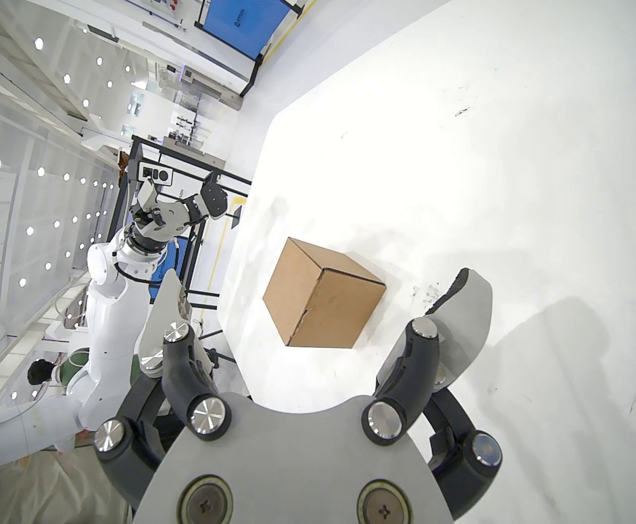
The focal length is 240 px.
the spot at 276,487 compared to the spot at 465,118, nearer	spot at 276,487
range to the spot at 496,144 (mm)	171
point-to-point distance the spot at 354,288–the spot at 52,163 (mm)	5820
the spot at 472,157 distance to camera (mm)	186
